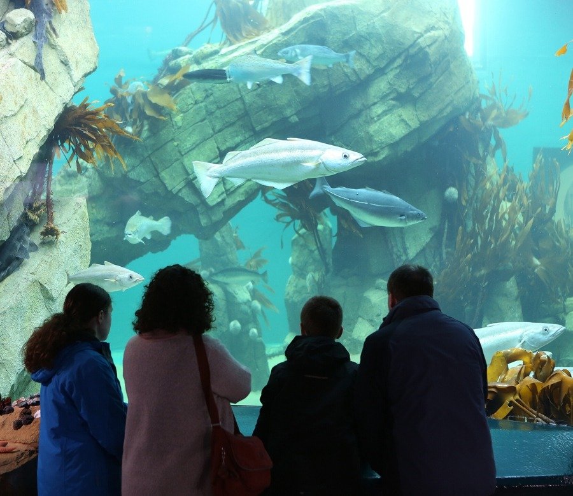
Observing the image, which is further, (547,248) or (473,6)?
(473,6)

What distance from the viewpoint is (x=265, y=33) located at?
1023 centimetres

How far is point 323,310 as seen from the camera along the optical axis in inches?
68.2

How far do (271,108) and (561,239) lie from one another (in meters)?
8.34

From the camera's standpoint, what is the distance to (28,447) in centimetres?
194

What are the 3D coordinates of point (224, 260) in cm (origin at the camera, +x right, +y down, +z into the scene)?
(-182, 37, 1241)

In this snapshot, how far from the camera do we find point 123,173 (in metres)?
8.51

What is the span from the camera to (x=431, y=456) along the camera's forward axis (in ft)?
5.03

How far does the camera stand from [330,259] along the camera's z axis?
10.5m

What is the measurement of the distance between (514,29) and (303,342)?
31188mm

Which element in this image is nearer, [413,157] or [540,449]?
[540,449]

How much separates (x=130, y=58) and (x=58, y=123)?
67.9 metres

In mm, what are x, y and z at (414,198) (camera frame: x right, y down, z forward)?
(3118, -1192, 10266)

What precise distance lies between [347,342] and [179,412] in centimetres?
853

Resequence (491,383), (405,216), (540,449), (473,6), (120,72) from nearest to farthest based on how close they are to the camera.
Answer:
(540,449)
(491,383)
(405,216)
(120,72)
(473,6)

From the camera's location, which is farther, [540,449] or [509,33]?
[509,33]

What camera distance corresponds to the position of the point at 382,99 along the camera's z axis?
912cm

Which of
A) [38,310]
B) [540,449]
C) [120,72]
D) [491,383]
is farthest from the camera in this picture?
[120,72]

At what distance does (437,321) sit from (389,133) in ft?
26.2

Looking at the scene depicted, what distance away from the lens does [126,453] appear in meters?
1.46

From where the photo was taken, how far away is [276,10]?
1112cm

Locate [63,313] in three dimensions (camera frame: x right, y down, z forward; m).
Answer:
(-0.93, 0.27, 1.77)

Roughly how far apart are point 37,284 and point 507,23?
96.9 feet
